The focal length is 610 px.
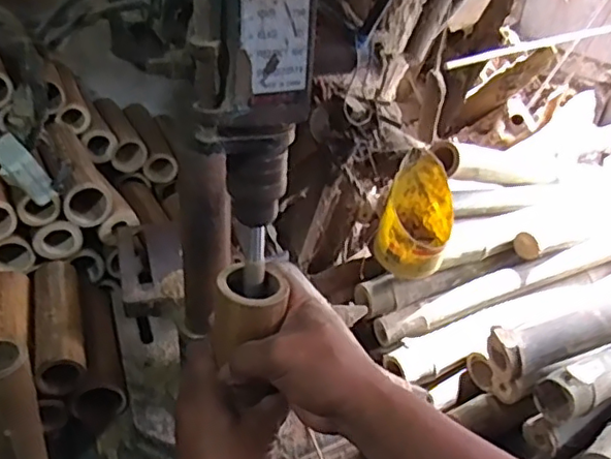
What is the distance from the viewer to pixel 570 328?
2.666ft

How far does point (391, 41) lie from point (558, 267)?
3.806 feet

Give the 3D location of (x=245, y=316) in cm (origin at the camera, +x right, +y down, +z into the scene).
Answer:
(-4.3, 6.2, 43.1)

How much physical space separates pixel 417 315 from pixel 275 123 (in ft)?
2.061

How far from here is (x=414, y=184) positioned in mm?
820

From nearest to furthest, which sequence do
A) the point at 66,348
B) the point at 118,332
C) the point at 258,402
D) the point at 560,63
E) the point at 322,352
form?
the point at 322,352 → the point at 258,402 → the point at 66,348 → the point at 118,332 → the point at 560,63

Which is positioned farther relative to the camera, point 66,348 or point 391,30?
point 391,30

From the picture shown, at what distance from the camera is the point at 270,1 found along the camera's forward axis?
33.3 cm

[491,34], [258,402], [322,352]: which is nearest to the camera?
[322,352]

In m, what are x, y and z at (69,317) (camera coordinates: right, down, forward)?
(-0.259, 0.097, 0.669)

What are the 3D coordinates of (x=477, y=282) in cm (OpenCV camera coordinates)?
(27.9, 8.6, 99.1)

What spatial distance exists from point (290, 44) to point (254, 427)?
0.276m

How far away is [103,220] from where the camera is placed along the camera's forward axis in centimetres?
76.2

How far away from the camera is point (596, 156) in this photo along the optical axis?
1.698 m

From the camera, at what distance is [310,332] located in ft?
1.408

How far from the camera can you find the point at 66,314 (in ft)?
2.201

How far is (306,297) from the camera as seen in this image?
0.456 metres

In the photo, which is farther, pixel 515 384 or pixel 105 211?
pixel 515 384

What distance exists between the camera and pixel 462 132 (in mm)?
1560

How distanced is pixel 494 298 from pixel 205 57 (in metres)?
0.759

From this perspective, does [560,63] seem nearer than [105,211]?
No

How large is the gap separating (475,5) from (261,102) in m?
1.157

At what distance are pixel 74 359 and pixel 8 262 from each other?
0.188m
